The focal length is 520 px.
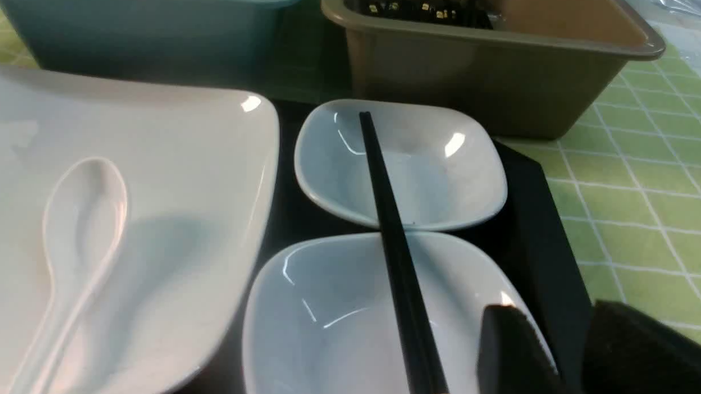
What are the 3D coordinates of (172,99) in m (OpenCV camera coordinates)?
(-0.123, -0.067, 0.365)

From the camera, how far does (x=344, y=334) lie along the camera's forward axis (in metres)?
0.25

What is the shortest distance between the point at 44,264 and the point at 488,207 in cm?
23.7

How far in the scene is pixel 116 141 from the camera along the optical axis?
1.119 ft

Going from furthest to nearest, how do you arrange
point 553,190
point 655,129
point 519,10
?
1. point 519,10
2. point 655,129
3. point 553,190

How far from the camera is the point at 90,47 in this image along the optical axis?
0.37m

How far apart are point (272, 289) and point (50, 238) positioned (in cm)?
12.7

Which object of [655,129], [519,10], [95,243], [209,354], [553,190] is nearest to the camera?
[209,354]

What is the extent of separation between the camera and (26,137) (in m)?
0.34

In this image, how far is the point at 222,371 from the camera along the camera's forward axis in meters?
0.23

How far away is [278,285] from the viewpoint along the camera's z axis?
246mm

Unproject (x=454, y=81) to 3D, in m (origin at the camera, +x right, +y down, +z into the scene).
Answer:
(0.071, -0.079, 0.355)

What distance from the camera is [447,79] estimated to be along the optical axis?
0.35 meters

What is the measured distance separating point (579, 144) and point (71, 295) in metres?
0.37

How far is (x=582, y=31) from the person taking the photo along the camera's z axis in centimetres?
42.7

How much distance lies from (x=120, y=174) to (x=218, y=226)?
7.4cm

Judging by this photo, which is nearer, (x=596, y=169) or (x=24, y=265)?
(x=24, y=265)

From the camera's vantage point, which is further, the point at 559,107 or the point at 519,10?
the point at 519,10

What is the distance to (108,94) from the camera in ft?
1.20

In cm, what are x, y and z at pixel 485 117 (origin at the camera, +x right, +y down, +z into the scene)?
(10.1, -6.0, 38.7)

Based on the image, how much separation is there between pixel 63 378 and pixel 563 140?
370mm

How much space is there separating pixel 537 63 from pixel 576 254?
127 mm

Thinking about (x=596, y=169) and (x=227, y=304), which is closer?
(x=227, y=304)
